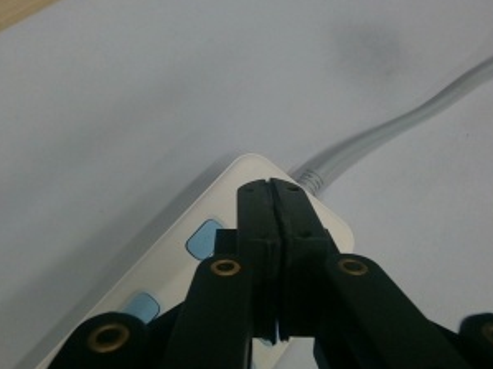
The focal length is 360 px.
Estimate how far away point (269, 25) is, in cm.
24.4
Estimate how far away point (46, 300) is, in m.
0.170
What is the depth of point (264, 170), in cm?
17.5
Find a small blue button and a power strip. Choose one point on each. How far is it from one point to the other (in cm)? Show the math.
Small blue button: pixel (201, 241), depth ≈ 15.8 cm
Power strip: pixel (150, 289), depth ≈ 14.9 cm
Difference in the image plane ≈ 2.8 cm
Depth difference = 15.8 − 14.9 = 0.9 cm
Distance = √(difference in the image plane² + depth difference²) = √(2.8² + 0.9²) = 2.9 cm
